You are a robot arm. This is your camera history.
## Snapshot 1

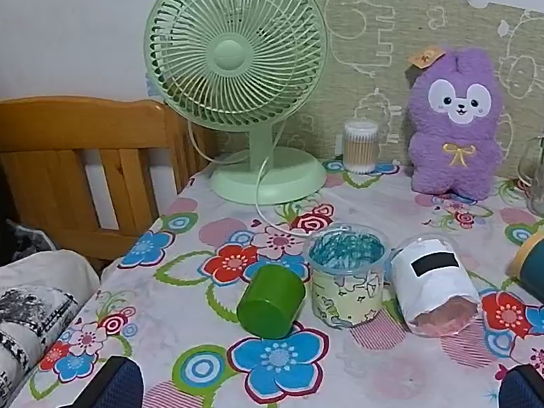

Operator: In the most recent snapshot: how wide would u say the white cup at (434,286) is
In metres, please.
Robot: approximately 0.067 m
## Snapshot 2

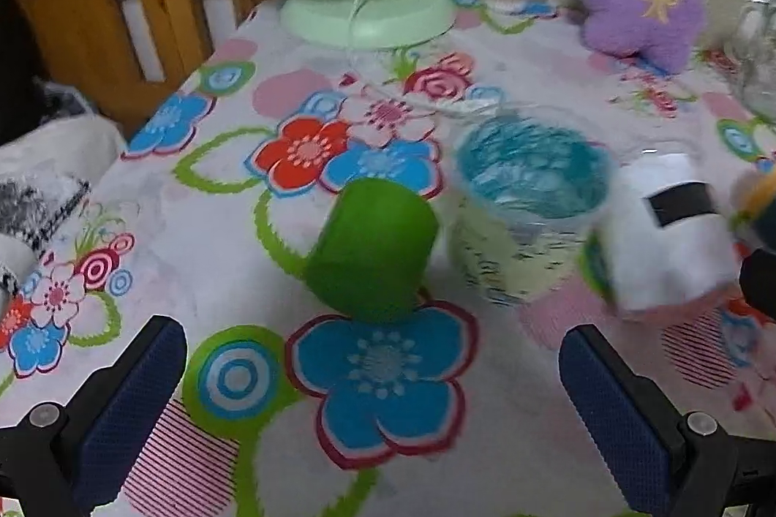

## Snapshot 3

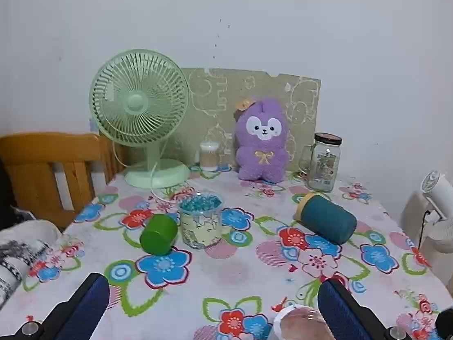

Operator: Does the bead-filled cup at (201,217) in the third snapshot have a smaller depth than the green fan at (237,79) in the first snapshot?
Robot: yes
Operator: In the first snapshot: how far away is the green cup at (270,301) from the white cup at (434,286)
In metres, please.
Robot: approximately 0.138 m
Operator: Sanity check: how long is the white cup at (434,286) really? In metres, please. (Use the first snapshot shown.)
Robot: approximately 0.095 m
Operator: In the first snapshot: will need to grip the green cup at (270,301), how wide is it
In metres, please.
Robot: approximately 0.050 m
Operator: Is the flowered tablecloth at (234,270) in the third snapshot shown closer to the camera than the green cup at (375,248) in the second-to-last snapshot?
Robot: no
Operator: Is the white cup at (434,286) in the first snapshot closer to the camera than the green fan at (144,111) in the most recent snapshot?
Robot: yes
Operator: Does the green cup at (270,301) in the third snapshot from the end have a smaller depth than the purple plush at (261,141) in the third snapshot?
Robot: yes
